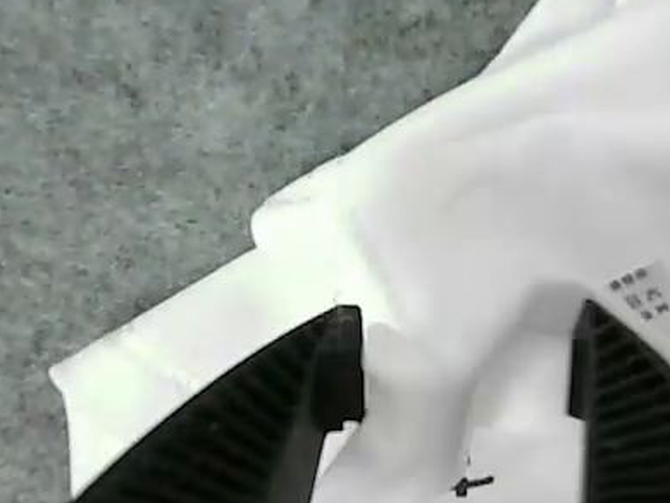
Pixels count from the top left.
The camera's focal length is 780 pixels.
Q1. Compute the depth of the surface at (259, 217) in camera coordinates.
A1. approximately 14.6 cm

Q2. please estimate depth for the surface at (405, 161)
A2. approximately 12.7 cm

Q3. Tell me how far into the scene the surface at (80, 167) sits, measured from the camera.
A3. approximately 14.8 cm

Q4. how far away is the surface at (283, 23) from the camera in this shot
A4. approximately 13.3 cm

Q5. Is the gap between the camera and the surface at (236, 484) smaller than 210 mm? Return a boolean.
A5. true

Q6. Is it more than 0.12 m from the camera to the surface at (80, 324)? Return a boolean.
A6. true

